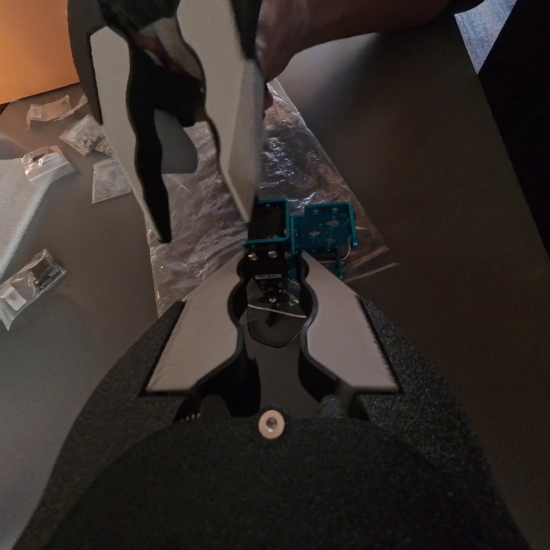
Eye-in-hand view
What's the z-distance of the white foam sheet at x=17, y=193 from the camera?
approx. 24.3 centimeters

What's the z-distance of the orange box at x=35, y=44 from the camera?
approx. 27.5 centimeters

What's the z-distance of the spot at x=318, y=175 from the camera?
approx. 20.3 centimeters

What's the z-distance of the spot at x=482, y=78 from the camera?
approx. 21.9 centimeters

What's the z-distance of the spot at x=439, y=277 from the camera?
approx. 15.7 centimeters

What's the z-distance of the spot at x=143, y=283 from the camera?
approx. 18.7 centimeters

